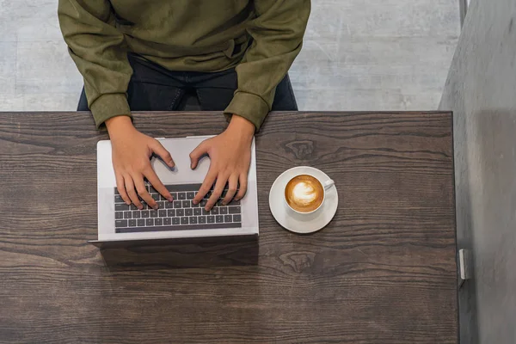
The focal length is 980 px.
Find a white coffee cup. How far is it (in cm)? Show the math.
Pixel: (305, 193)
Edge pixels: (285, 201), (334, 182)
Span in pixels = √((334 - 285)² + (201 - 182)²) = 53 px
Actual span ≈ 11.3 cm
Depth = focal length · actual span / span in pixels = 980 · 11.3 / 53 = 208.9 cm
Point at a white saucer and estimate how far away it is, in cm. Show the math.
Pixel: (294, 217)
Edge pixels: (271, 188), (332, 218)
Span in pixels = √((332 - 271)² + (218 - 188)²) = 68 px
Actual span ≈ 14.7 cm
Depth = focal length · actual span / span in pixels = 980 · 14.7 / 68 = 211.9 cm
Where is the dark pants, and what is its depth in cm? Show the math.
Pixel: (187, 89)
Edge pixels: (82, 89), (294, 96)
Span in pixels = √((294 - 82)² + (96 - 89)²) = 212 px
Actual span ≈ 52.1 cm
Depth = focal length · actual span / span in pixels = 980 · 52.1 / 212 = 240.8 cm
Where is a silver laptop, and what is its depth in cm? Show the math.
Pixel: (175, 211)
Edge pixels: (98, 202), (256, 204)
Span in pixels = √((256 - 98)² + (204 - 202)²) = 158 px
Actual span ≈ 34.2 cm
Depth = focal length · actual span / span in pixels = 980 · 34.2 / 158 = 212.1 cm
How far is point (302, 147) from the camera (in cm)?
216.6
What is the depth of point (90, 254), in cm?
213.2
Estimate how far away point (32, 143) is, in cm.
217.5
